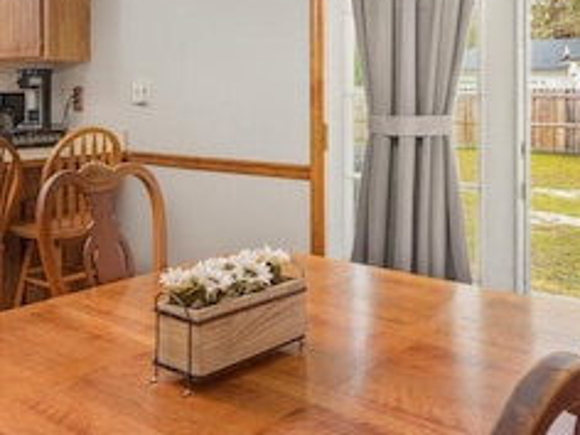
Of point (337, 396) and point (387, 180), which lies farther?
point (387, 180)

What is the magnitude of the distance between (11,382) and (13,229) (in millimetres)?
2123

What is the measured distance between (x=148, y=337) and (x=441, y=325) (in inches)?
23.2

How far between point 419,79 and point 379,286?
115 cm

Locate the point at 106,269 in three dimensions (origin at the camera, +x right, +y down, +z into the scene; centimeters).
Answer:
(-49, 13, 200)

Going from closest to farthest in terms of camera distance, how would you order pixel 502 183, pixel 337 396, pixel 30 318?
pixel 337 396 → pixel 30 318 → pixel 502 183

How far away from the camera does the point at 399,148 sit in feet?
9.42

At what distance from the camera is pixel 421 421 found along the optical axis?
3.85ft

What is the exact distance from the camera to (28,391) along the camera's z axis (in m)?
1.18

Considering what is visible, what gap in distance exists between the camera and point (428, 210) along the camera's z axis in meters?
2.85

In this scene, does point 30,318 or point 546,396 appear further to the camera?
point 30,318

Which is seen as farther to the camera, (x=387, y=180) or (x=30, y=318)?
(x=387, y=180)

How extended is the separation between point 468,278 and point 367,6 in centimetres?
107

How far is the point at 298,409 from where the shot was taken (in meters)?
1.19

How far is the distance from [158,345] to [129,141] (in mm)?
2762

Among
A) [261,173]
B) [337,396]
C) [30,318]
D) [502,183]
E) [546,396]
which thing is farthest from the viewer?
[261,173]

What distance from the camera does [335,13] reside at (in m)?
3.04

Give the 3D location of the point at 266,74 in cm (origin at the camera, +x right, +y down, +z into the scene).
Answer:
(-11, -63, 326)

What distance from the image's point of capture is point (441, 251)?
2864mm

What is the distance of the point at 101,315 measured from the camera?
157 centimetres

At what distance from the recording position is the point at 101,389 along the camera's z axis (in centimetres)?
121

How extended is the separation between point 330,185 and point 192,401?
203 cm

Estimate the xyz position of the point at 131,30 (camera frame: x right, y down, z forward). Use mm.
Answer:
(-825, -968, 3735)
